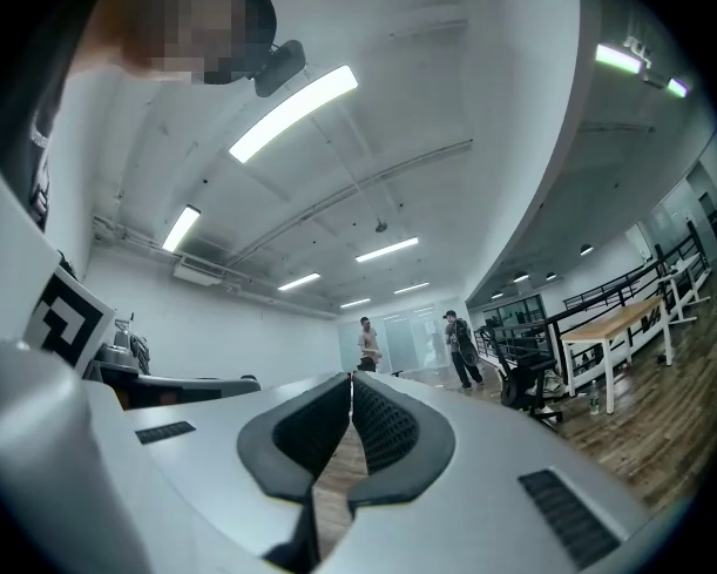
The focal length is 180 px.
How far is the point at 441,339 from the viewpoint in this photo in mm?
6078

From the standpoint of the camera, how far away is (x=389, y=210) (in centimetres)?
346.9

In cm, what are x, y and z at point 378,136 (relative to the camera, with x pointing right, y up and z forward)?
(27.1, 193.4, 187.1)

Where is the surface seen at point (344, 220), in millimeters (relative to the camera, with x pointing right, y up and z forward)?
(-291, 1400, 3557)

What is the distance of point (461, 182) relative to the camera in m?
2.843

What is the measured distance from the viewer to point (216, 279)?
329.7 cm

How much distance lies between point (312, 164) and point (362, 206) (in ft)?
4.407

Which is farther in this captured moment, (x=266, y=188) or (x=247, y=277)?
(x=247, y=277)

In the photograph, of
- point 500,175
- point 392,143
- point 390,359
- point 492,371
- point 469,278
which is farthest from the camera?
point 390,359

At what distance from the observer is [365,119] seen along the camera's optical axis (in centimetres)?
163.1

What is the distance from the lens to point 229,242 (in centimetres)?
312.1

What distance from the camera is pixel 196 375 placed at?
280.4 centimetres

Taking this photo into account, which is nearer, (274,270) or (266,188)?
(266,188)

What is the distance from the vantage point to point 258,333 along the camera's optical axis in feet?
15.173

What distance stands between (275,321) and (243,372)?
1877mm

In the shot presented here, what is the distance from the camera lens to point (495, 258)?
268.3 centimetres

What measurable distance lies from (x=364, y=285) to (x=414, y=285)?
7.304 ft

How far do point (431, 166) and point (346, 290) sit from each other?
5.931 meters

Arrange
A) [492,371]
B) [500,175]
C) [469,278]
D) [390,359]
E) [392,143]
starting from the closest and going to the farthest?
[500,175] < [392,143] < [492,371] < [469,278] < [390,359]

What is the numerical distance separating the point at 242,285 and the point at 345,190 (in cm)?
344.3

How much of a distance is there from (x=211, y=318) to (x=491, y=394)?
19.675 feet

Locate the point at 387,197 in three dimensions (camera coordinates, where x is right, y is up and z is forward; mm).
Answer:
(543, 1630, 3019)

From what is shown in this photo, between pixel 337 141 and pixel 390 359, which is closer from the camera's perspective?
pixel 337 141
